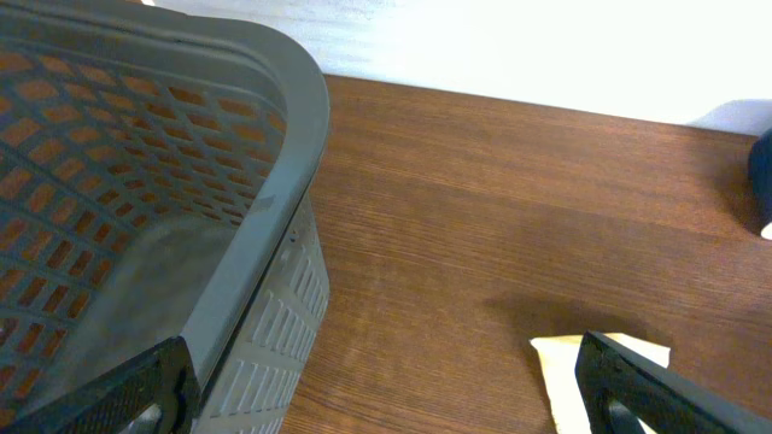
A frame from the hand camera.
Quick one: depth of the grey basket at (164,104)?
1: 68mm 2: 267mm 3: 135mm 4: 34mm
2
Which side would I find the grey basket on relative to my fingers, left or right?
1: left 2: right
1
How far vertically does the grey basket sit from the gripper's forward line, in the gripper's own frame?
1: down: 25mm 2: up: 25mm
2
